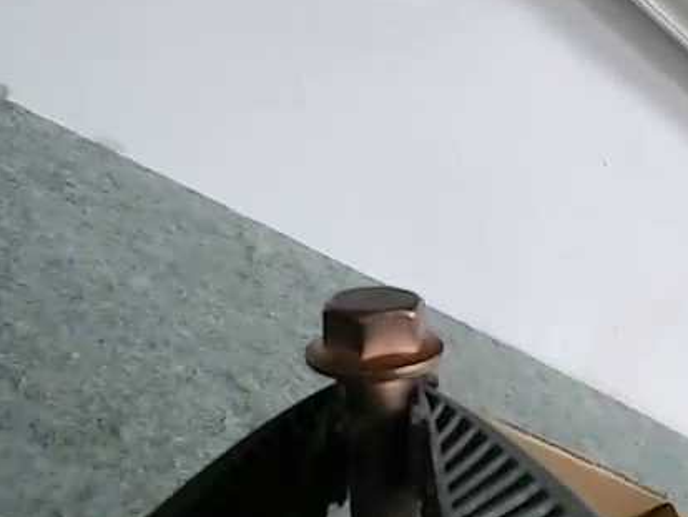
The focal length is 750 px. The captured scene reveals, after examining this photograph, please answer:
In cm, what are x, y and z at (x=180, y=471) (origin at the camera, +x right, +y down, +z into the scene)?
(-6.1, 8.0, 28.1)

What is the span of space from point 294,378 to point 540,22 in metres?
0.259

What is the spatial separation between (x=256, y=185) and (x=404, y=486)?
1.236 feet

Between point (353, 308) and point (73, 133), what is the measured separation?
1.186 feet

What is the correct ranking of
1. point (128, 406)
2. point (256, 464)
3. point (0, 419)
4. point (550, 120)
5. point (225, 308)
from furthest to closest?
1. point (550, 120)
2. point (225, 308)
3. point (128, 406)
4. point (0, 419)
5. point (256, 464)

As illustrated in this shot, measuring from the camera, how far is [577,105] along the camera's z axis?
0.490 m

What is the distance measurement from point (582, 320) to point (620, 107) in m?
0.184

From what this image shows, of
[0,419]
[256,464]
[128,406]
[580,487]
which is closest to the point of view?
[256,464]

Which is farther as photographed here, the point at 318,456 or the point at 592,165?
the point at 592,165

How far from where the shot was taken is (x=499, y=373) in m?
0.521

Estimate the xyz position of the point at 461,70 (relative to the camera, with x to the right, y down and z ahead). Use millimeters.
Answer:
(72, -114, 461)

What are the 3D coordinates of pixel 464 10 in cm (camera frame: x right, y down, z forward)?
(7.0, -14.3, 44.1)

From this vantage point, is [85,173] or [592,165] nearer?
[85,173]

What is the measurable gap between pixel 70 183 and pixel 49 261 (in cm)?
7.2

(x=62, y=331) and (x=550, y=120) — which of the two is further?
(x=550, y=120)

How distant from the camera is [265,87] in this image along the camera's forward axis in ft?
1.465

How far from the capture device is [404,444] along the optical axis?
0.120m

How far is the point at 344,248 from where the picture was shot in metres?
0.519

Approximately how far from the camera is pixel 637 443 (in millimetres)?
566

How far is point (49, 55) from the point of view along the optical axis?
41.7 centimetres

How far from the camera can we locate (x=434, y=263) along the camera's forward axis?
1.774 ft

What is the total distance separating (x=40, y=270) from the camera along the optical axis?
330 mm

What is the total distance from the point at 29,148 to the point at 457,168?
10.14 inches
